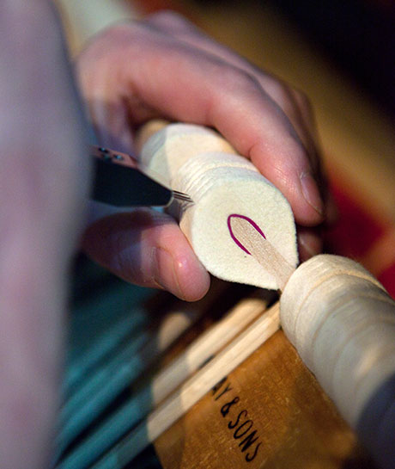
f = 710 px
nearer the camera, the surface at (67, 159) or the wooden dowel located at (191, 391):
The surface at (67, 159)
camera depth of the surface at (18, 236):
0.142 m
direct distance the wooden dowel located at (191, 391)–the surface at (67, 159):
0.077 m
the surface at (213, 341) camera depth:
0.206 m
